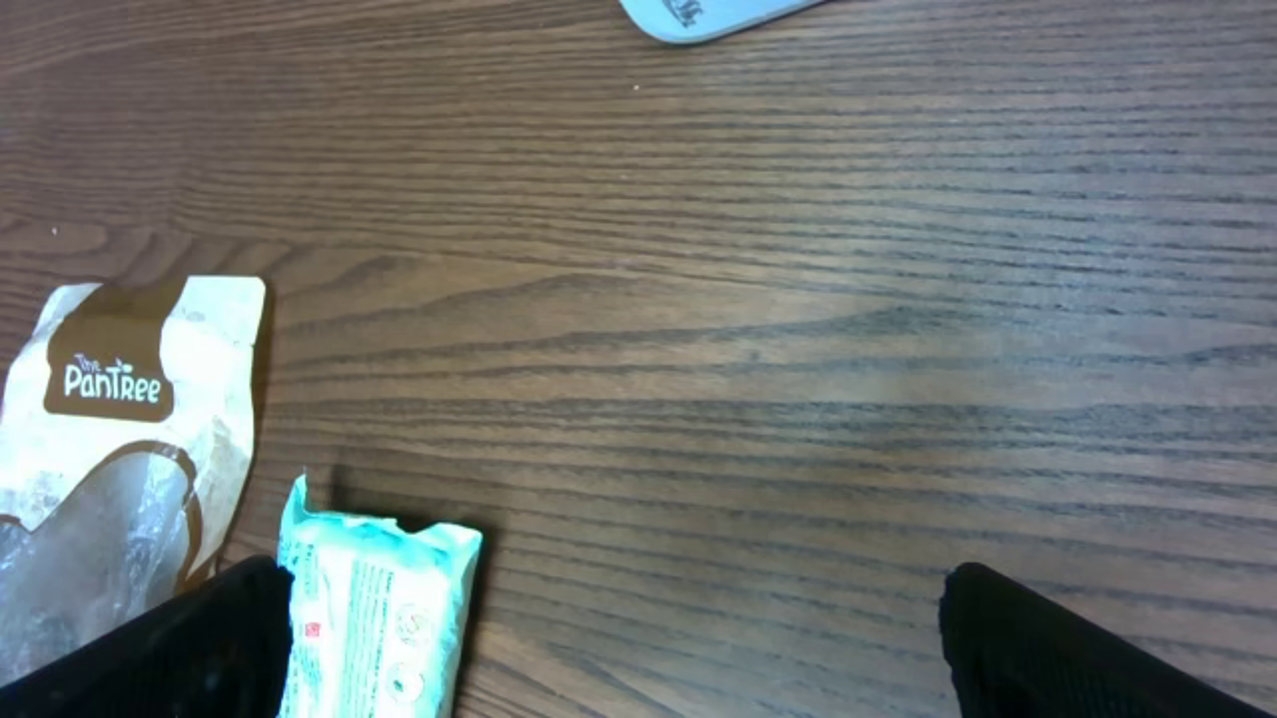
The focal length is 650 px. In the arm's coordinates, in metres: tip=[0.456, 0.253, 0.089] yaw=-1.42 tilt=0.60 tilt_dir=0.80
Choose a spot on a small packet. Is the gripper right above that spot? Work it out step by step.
Small packet: pixel (380, 607)
Going straight down, the gripper lands at: (760, 492)
Gap right in the picture ≈ -0.114 m
Gap up in the picture ≈ -0.040 m
Picture right, in the arm's axes = (cos(yaw), sin(yaw)) = (cos(-1.42), sin(-1.42)) = (0.150, -0.989)
Picture up, in the arm's axes = (-sin(yaw), cos(yaw)) = (0.989, 0.150)
Move = gap right * picture right + gap up * picture up = -0.114 * (0.150, -0.989) + (-0.040) * (0.989, 0.150) = (-0.057, 0.107) m
Target = tip + move = (0.456, 0.253) + (-0.057, 0.107) = (0.399, 0.360) m
Distance to move = sqrt((-0.057)^2 + 0.107^2) = 0.121 m
Lined up (within 0.02 m)? 0.121 >= 0.02, so no
